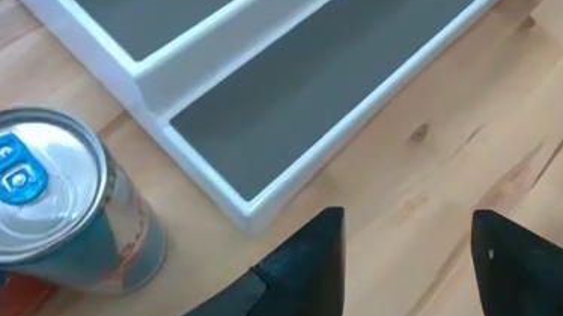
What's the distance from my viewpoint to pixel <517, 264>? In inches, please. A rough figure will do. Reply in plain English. Close to 3 inches.
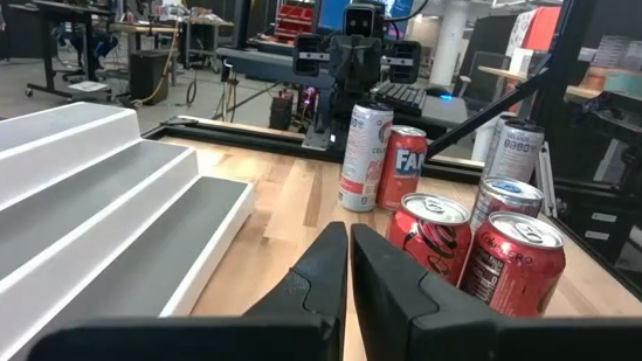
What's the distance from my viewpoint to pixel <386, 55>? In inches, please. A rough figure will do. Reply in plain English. Close to 22 inches.
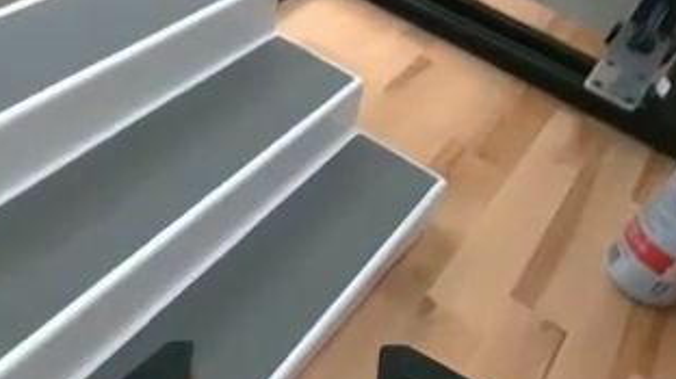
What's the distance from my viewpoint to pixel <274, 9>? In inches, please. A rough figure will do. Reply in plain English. Close to 19 inches.
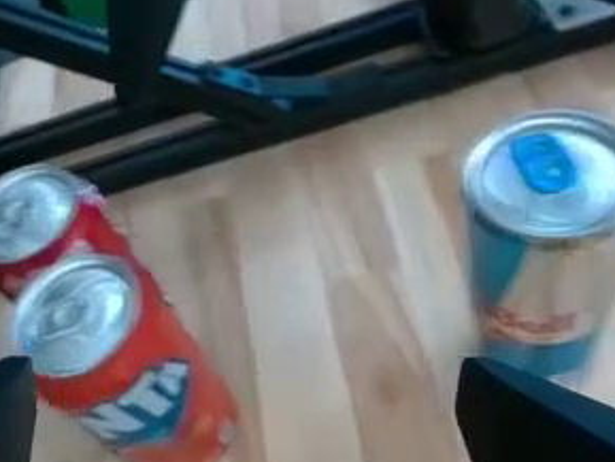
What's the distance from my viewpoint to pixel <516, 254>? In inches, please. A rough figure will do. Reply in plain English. Close to 9 inches.
